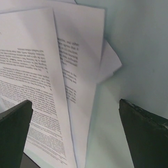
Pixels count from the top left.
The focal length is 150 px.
which way to nudge the arm for the overlapped sheets seen at (24, 70), left or right
Format: JSON
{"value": "left"}

Robot, how far forward along the tool axis is the overlapped sheets seen at (24, 70) from your fingertips? Measure in mm. Format: JSON
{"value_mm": 83}

